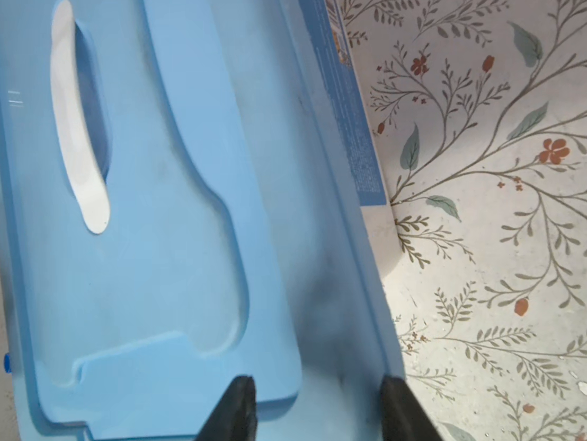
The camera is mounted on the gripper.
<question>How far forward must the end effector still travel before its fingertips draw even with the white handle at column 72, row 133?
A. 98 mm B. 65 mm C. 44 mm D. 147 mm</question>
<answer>A</answer>
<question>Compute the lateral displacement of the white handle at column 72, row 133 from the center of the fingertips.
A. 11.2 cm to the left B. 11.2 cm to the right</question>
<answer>A</answer>
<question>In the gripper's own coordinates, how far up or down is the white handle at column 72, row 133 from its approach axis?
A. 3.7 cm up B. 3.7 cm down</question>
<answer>A</answer>
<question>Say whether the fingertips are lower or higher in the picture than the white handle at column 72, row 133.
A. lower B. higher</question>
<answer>A</answer>
